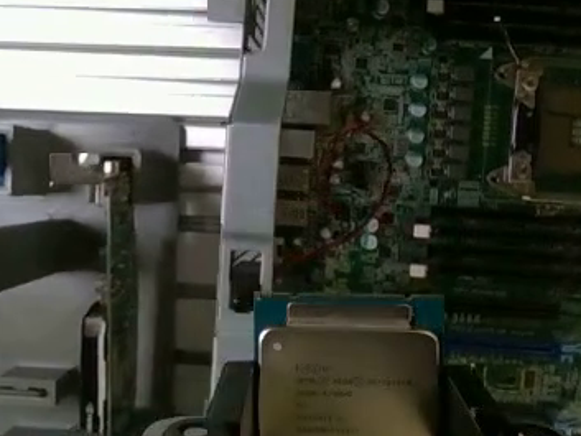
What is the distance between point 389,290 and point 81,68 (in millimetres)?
218

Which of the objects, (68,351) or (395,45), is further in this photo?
(68,351)

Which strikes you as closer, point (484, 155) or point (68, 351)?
point (484, 155)

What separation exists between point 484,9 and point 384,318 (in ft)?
0.839

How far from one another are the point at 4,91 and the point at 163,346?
0.177m

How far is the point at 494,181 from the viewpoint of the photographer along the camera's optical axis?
348 mm

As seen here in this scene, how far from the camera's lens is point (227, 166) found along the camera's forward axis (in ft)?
0.669

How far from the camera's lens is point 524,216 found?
347 mm

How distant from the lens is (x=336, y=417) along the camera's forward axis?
0.137 m

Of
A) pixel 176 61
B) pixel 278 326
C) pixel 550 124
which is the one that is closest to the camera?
pixel 278 326

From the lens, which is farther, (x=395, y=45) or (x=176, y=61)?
(x=176, y=61)

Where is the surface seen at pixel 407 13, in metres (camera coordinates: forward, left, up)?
(0.347, -0.063, 0.111)

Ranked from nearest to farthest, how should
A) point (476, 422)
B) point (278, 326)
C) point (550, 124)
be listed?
point (476, 422), point (278, 326), point (550, 124)

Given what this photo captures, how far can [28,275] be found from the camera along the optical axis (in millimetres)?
332

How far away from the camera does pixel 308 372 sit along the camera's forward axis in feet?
0.453

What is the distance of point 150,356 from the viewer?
38.3cm

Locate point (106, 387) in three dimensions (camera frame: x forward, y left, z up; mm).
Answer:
(304, 86, -79)

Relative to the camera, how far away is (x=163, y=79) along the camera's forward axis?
373 mm

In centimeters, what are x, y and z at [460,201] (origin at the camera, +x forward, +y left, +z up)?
(35.1, -9.2, 0.9)

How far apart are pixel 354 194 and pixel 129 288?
130mm

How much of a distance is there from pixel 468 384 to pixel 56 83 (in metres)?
0.322

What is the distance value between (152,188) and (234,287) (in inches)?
7.31

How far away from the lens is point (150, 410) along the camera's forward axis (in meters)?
0.382
